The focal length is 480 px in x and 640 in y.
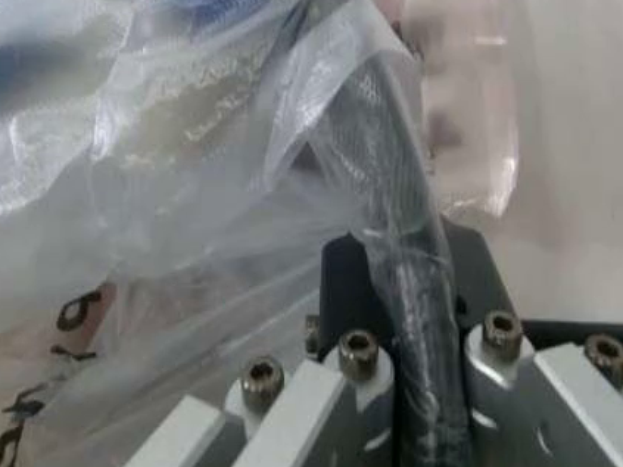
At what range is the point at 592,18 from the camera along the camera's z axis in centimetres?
34.1

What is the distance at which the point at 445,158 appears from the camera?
400 millimetres

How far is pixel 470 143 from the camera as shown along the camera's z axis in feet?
1.25

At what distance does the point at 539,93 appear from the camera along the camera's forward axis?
38.1 cm

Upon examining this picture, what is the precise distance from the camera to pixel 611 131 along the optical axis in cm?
37.0

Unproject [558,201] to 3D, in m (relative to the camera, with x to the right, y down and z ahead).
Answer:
(0.221, -0.022, 0.415)

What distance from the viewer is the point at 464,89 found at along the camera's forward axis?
1.203 ft

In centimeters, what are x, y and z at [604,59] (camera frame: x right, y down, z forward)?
(22.4, -9.9, 34.9)

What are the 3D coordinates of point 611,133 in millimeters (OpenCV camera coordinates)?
(242, -60, 370)

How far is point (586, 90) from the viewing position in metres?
0.36

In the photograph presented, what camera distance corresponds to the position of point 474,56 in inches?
13.80

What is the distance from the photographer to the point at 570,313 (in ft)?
1.51
